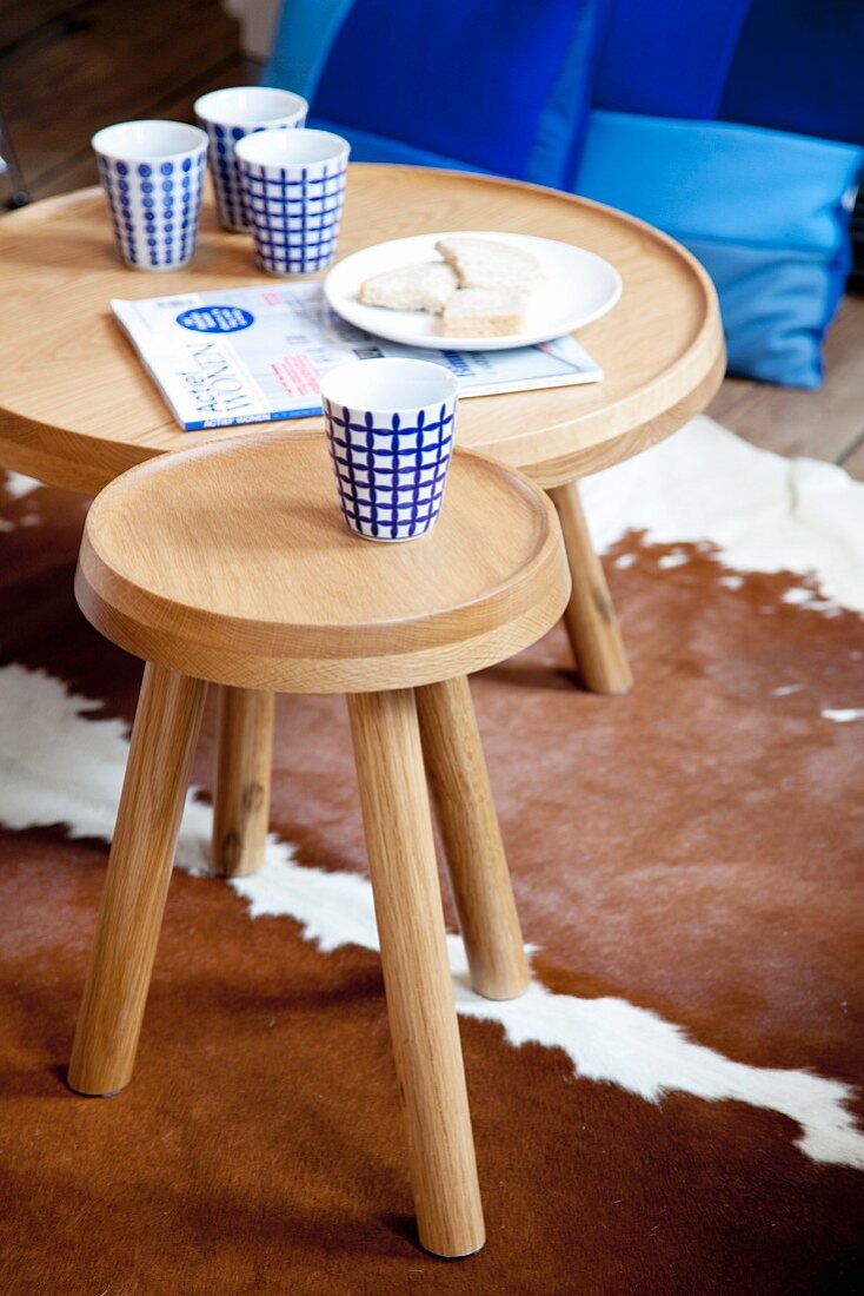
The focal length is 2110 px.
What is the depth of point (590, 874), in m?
1.595
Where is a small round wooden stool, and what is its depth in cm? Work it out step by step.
Position in the image: (399, 673)
Endpoints: (276, 432), (431, 1249)
Size in pixels = √((431 - 276)² + (1249 - 432)²) = 832 px
Actual size ≈ 48.8 cm
Depth = focal length · actual size / size in pixels = 2110 · 48.8 / 832 = 123.8 cm
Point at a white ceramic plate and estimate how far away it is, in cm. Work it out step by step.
Position in the image: (544, 308)
Endpoints: (326, 292), (619, 289)
Size in pixels = √((619 - 326)² + (292 - 289)²) = 293 px
Actual size ≈ 21.0 cm
Depth = focal length · actual size / size in pixels = 2110 · 21.0 / 293 = 151.2 cm
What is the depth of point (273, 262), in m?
1.559
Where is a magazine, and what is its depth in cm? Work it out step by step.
Position in the image: (294, 352)
Endpoints: (131, 341), (602, 372)
Size in pixels = √((602 - 131)² + (372 - 341)²) = 472 px
Actual size ≈ 32.2 cm
Depth = focal length · actual size / size in pixels = 2110 · 32.2 / 472 = 143.9 cm
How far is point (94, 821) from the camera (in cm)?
163.5
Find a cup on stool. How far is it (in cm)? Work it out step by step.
Position in the image: (390, 443)
Endpoints: (389, 361), (391, 541)
Size in pixels = √((391 - 389)² + (541 - 361)²) = 180 px
Actual size ≈ 10.2 cm
Depth = focal length · actual size / size in pixels = 2110 · 10.2 / 180 = 119.6 cm
